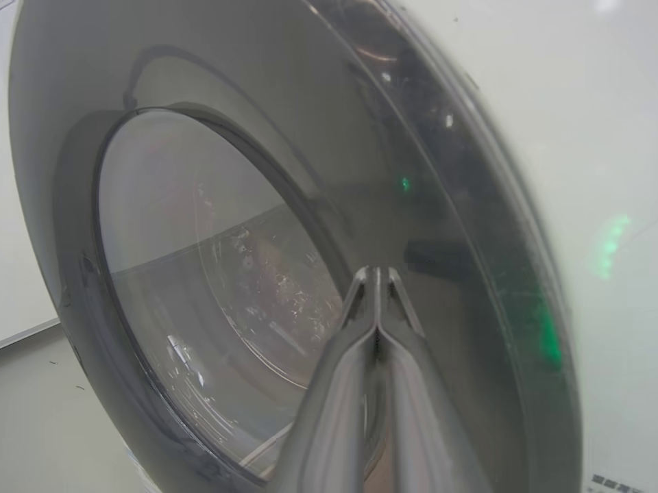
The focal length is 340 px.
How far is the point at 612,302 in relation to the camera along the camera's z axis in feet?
0.317

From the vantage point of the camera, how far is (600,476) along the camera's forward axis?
4.47 inches

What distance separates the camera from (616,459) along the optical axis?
0.108 meters

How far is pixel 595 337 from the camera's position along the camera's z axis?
0.102 metres

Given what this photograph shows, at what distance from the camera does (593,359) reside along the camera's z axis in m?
0.104

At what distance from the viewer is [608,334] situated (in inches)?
3.92

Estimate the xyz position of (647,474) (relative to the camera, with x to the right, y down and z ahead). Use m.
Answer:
(0.112, 0.081, 0.103)

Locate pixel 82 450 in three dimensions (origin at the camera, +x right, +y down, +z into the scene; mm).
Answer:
(-447, 372, 635)

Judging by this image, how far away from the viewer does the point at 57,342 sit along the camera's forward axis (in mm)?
911

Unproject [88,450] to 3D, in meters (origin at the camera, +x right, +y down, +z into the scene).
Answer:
(-0.438, 0.372, 0.637)

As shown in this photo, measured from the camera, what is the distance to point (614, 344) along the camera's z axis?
3.90 inches

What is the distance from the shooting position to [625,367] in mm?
99
